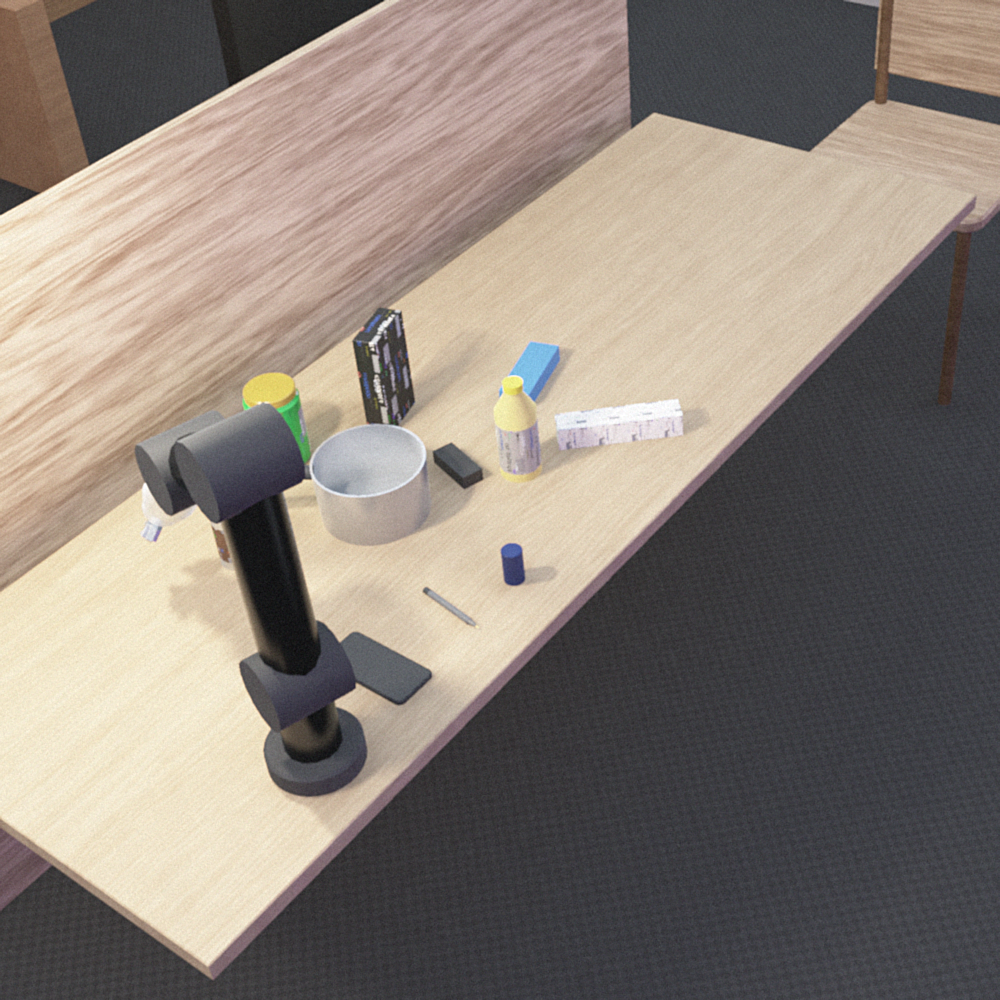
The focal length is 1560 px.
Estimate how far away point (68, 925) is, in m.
2.56
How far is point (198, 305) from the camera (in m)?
2.48
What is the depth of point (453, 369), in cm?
259.3
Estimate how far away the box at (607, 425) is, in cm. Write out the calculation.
Actual size ≈ 19.4 cm
Edge pixels: (556, 432), (682, 417)
Size in pixels = √((682 - 556)² + (432 - 417)²) = 127 px
Depth = focal length · actual size / size in pixels = 1560 · 19.4 / 127 = 238.3 cm
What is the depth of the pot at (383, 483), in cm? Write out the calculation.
Actual size ≈ 16.2 cm
Edge pixels: (315, 491), (428, 479)
Size in pixels = √((428 - 315)² + (491 - 479)²) = 114 px
Depth = focal length · actual size / size in pixels = 1560 · 16.2 / 114 = 221.7 cm
